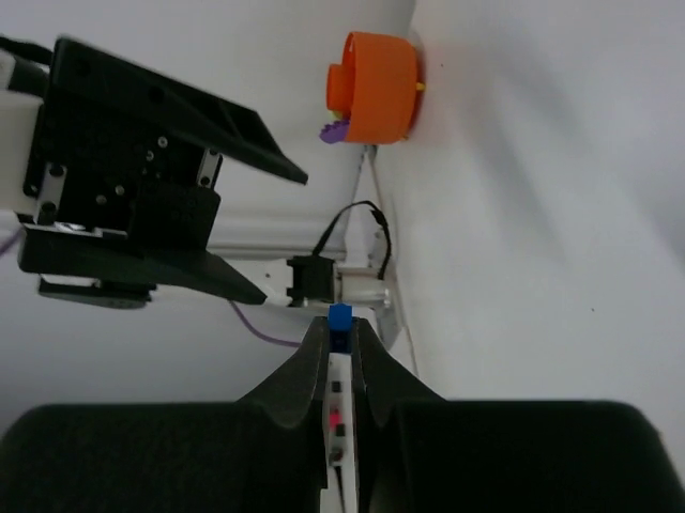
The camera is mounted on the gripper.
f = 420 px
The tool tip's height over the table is 0.175 metres.
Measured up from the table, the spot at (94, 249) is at 0.291 metres.
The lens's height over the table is 0.202 metres.
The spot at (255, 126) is 0.210 metres above the table.
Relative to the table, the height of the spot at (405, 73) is 0.031 metres.
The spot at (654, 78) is 0.000 metres above the table.
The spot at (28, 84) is 0.336 metres above the table.
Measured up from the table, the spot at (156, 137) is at 0.264 metres.
